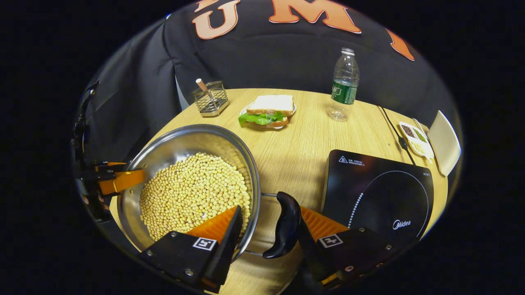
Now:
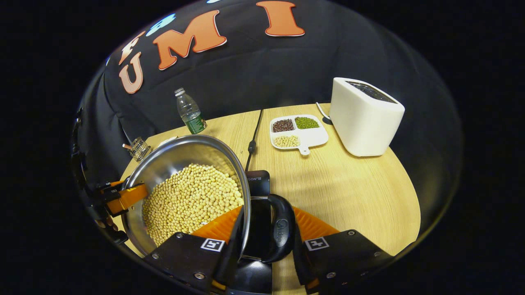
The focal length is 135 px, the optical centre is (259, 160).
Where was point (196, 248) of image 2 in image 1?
on the gripper
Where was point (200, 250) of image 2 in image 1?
on the gripper
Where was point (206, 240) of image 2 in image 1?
on the gripper
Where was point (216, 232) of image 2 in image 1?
on the gripper
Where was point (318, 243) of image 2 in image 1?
on the gripper
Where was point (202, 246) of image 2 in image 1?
on the gripper
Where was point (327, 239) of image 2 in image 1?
on the gripper
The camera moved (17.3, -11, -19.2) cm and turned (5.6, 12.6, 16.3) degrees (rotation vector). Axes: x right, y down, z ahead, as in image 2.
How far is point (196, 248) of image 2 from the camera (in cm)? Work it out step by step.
Same point in image 1: it moves with the camera, so can't triangulate
Depth by eye ~ 5.9 cm
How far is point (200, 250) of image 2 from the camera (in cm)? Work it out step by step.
Same point in image 1: it moves with the camera, so can't triangulate
Depth by eye ~ 5.8 cm
